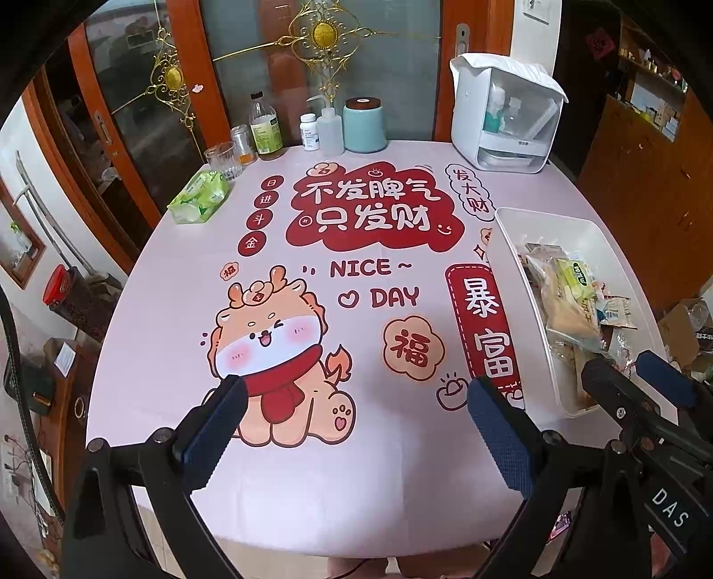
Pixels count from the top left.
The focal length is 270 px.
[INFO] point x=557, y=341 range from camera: 294 millimeters
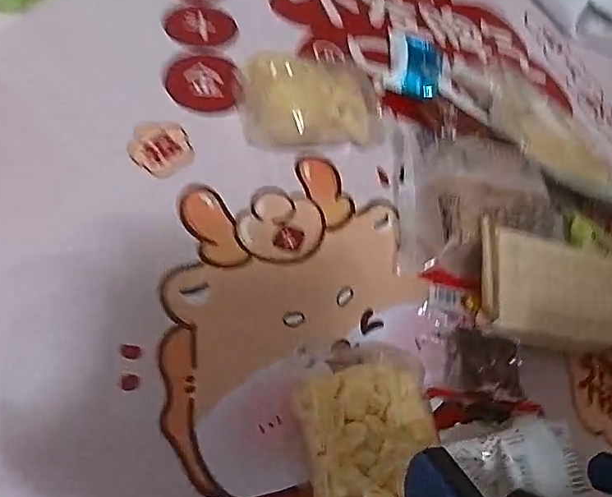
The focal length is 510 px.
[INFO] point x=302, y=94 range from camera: 291 millimeters
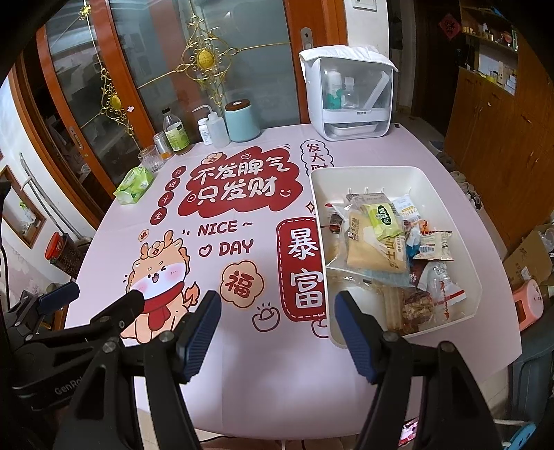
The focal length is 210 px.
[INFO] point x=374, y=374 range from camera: 64 millimeters
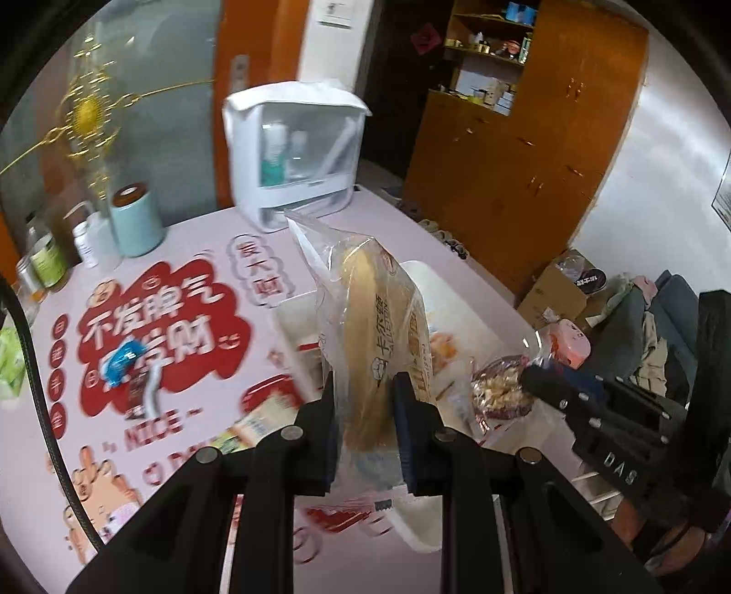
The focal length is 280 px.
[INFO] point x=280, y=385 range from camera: 346 millimeters
